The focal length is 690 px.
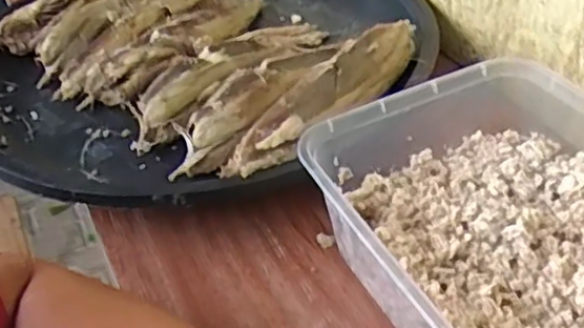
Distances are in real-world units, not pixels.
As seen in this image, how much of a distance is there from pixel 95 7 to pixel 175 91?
15.3cm

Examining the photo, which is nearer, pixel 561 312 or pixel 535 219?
pixel 561 312

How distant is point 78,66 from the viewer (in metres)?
0.515

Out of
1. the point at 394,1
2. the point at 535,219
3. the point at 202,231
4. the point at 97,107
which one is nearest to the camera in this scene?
the point at 535,219

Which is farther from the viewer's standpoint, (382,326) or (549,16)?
(549,16)

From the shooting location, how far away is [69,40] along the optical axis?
1.806 feet

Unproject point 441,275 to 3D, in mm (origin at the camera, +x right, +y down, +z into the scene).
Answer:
(73, 54, 344)

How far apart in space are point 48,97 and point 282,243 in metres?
0.228

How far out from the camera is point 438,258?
0.350 m

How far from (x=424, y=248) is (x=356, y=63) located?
15.6 centimetres

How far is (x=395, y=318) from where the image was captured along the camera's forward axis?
1.206ft

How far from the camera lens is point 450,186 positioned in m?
0.396

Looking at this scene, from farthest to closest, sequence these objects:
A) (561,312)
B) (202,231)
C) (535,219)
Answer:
(202,231), (535,219), (561,312)

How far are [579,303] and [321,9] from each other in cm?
37.0

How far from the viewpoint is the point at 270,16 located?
23.69 inches

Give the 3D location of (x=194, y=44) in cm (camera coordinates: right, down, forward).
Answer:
(-7.3, -8.9, 51.4)

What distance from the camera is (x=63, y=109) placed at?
505 mm

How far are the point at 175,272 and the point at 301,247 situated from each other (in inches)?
3.03

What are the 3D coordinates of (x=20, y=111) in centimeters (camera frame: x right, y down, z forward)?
(-20.1, -3.8, 50.2)

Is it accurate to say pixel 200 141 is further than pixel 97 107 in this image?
No

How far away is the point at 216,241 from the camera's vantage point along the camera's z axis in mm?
427

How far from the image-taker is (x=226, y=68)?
49.9 centimetres

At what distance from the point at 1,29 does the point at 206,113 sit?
0.771 ft
